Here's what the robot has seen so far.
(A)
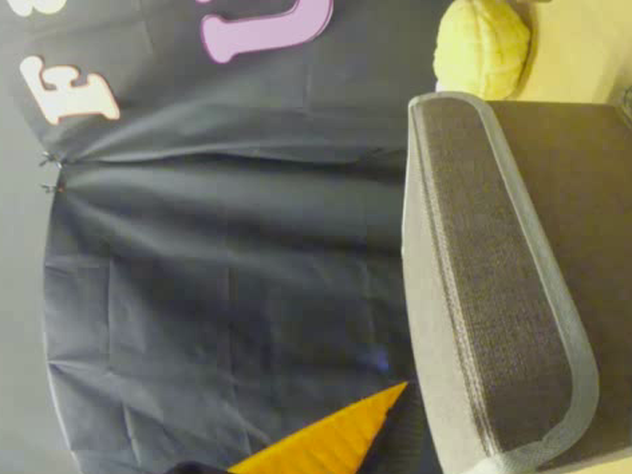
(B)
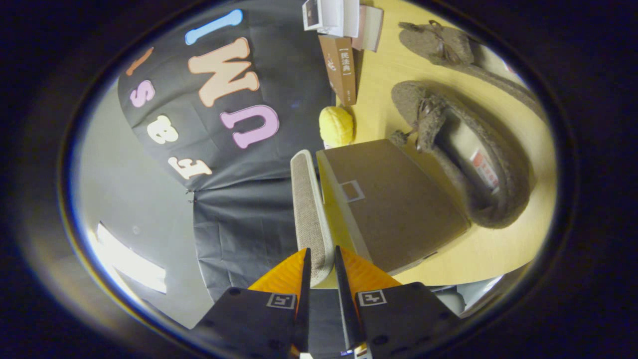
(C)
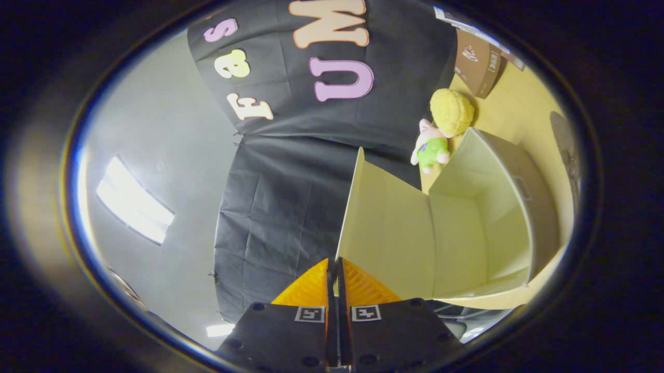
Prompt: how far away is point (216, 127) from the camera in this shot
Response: ~1068 mm

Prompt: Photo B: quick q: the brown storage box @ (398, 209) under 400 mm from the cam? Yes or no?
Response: Yes

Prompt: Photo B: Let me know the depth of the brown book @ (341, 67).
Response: ~312 mm

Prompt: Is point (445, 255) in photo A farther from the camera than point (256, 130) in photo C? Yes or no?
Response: No

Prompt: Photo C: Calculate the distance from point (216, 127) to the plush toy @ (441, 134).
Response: ~1548 mm

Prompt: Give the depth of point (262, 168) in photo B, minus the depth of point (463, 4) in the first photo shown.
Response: 708 mm

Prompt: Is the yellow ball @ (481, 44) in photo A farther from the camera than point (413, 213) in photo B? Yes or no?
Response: Yes

